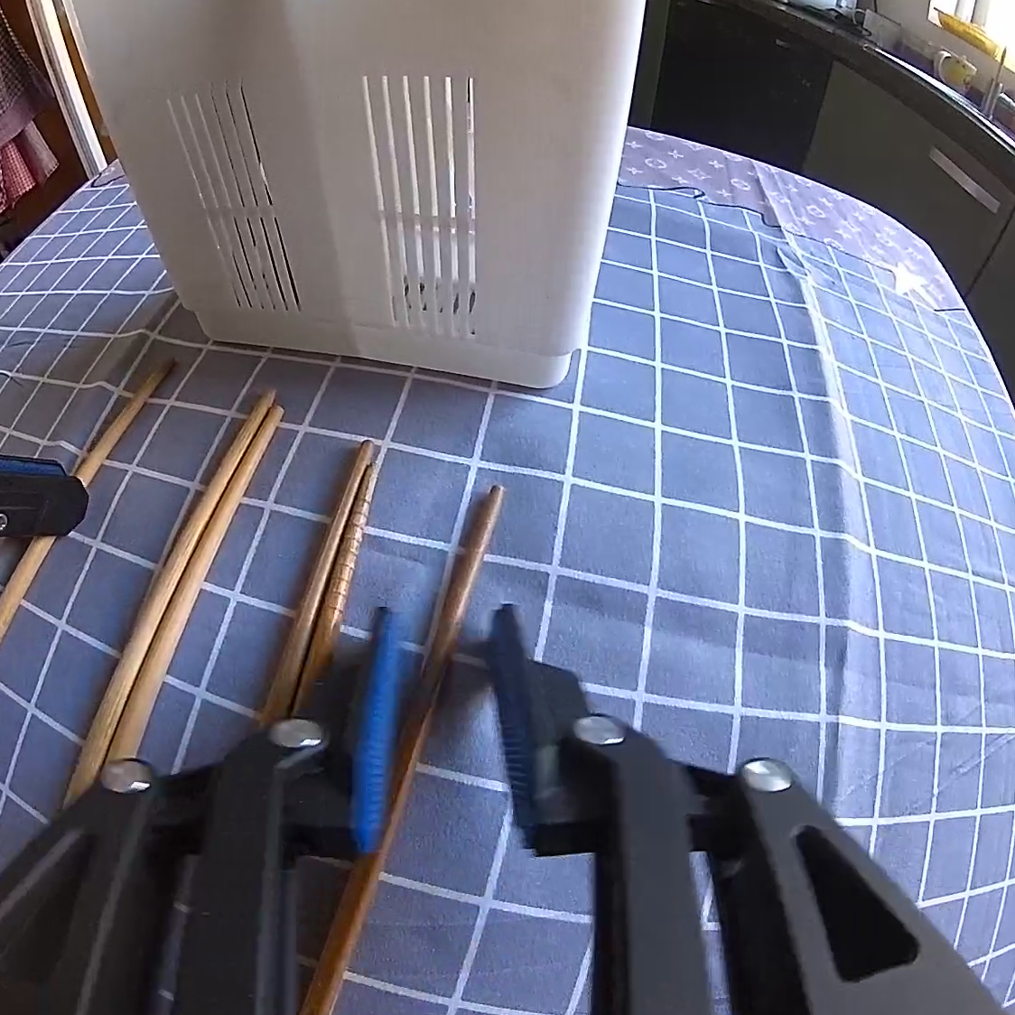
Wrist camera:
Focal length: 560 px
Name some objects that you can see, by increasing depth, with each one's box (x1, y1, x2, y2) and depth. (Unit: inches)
1. wooden chopstick: [107, 405, 283, 760]; 4.5 in
2. wooden chopstick: [257, 441, 375, 725]; 4.9 in
3. wooden chopstick: [293, 463, 378, 708]; 5.1 in

